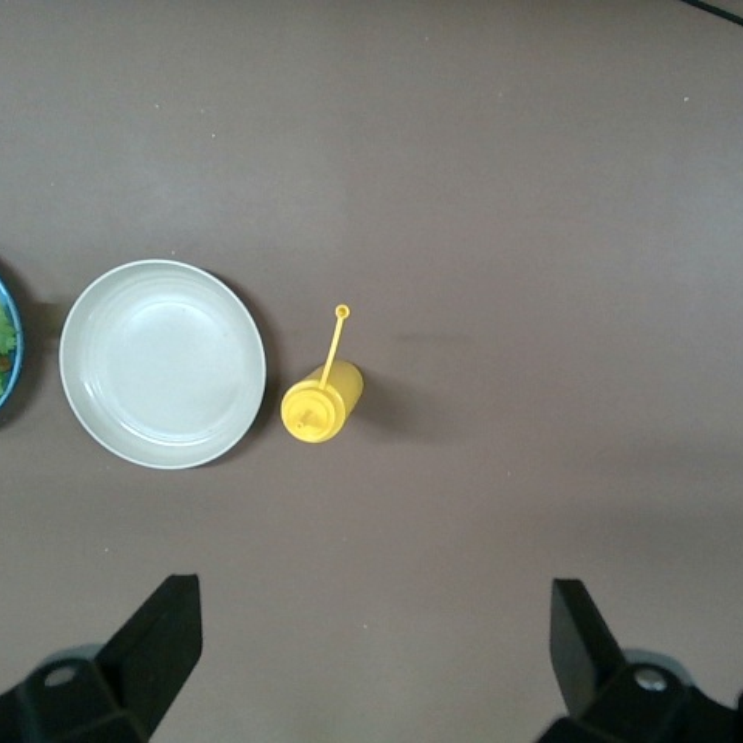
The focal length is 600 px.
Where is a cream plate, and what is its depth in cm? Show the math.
Location: (160, 352)
Edges: (163, 260), (163, 468)
Size in pixels = 468 - 260 = 208 px
Actual size ≈ 19.8 cm
Depth = focal length · actual size / size in pixels = 600 · 19.8 / 208 = 57.1 cm
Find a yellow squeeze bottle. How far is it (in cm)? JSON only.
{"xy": [318, 403], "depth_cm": 42.2}
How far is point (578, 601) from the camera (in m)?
0.133
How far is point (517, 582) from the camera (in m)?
0.599
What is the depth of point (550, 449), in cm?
57.9
